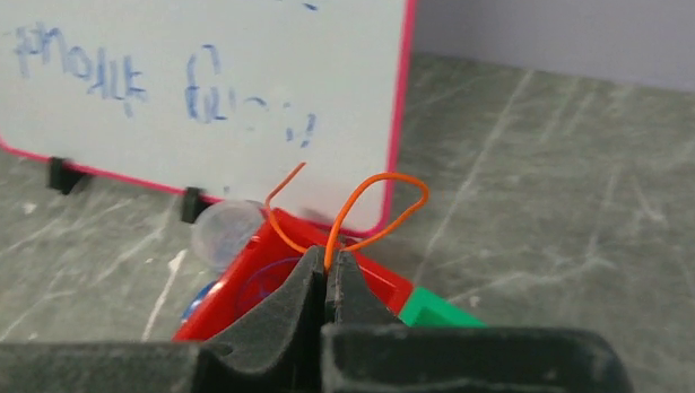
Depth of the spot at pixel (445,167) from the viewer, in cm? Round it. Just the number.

46

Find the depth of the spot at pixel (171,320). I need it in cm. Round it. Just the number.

42

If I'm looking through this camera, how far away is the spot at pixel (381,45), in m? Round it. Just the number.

0.33

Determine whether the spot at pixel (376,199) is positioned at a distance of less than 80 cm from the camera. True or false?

True.

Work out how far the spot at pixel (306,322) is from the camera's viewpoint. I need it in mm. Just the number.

91

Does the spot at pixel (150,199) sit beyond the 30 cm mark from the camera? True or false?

True.

